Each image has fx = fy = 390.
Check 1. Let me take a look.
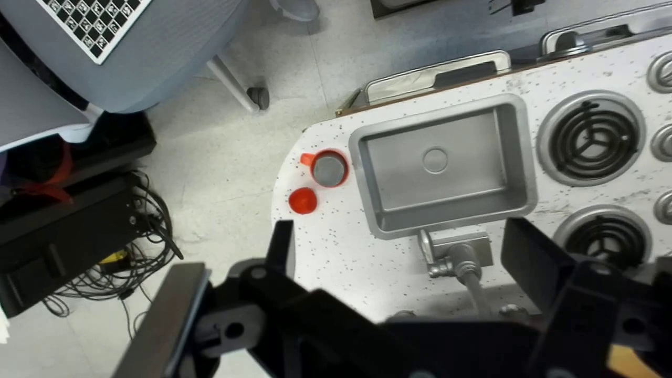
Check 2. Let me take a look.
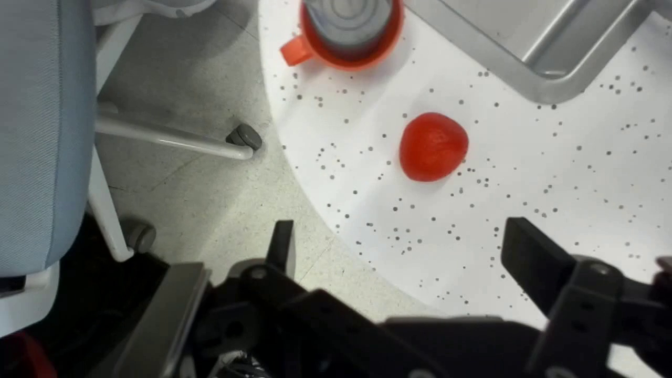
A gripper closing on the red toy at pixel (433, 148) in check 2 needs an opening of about 0.042 metres.
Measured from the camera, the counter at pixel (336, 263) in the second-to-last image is 0.650 metres away.
